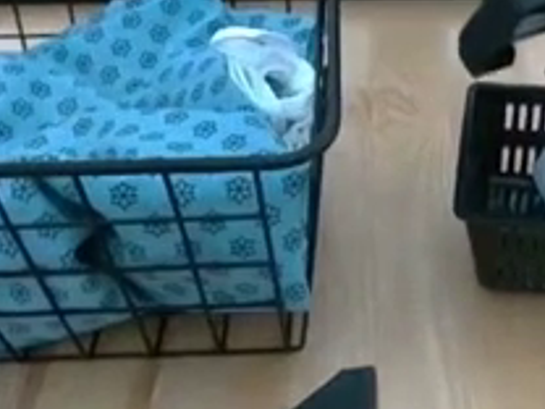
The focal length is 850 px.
<question>Compute the depth of the surface at (334, 95) in camera coordinates. Answer in metres. Round it. Format: JSON</question>
<answer>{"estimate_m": 0.29}</answer>
<question>Give me the range from the camera to the surface at (150, 389). Answer in metres. Round it. Format: JSON</question>
<answer>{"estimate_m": 0.36}</answer>
<question>What is the true 3D distance from the surface at (150, 389) to the surface at (336, 213) in metres? Round it. Format: JSON</question>
<answer>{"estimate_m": 0.14}</answer>
